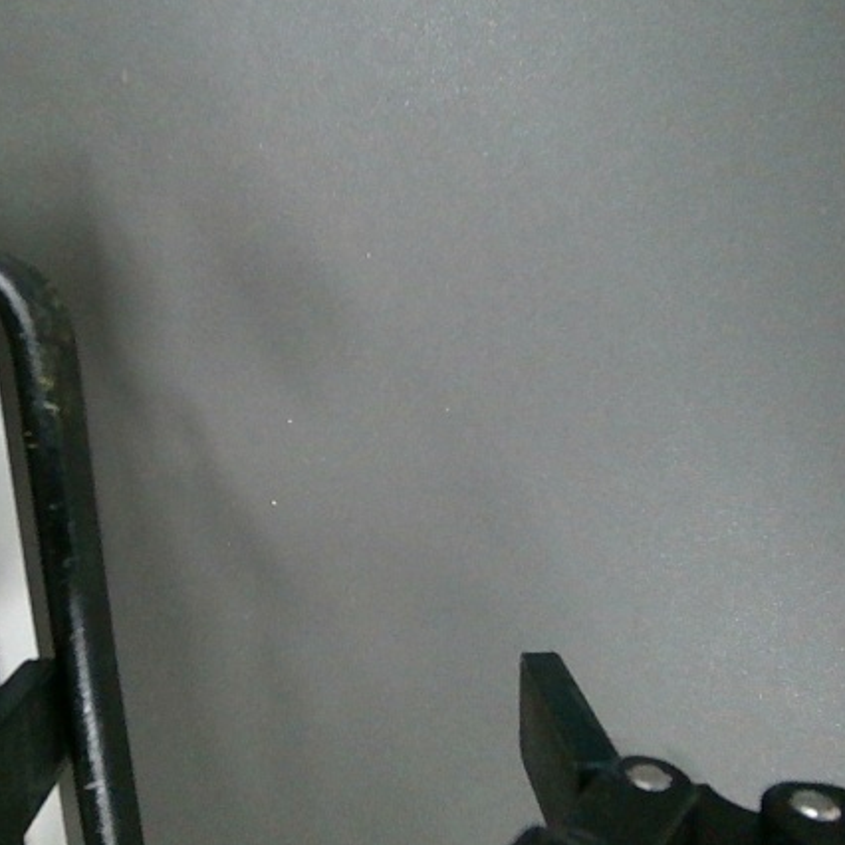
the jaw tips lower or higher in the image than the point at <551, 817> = higher
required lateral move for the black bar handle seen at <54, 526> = left
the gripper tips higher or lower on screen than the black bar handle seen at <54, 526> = lower
